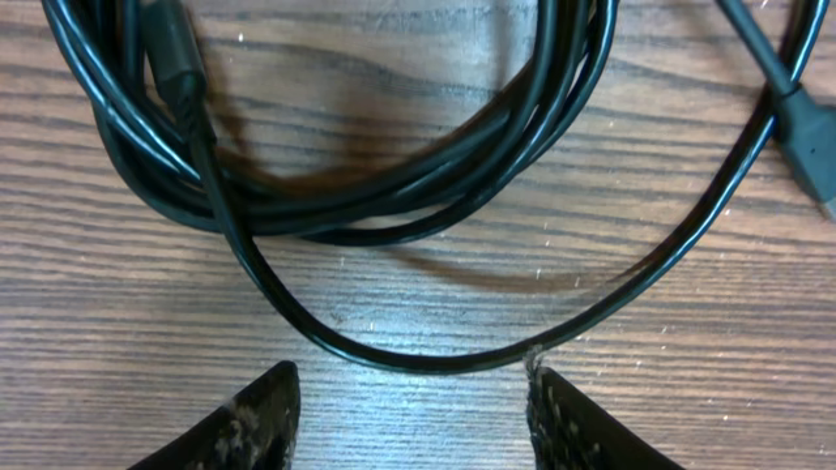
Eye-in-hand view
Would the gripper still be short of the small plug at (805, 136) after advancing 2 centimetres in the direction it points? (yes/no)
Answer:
Yes.
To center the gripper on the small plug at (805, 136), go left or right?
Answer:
Right for the small plug at (805, 136).
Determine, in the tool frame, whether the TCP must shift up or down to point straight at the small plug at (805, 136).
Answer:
Go up.
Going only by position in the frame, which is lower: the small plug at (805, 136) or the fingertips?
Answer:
The fingertips are lower in the frame.
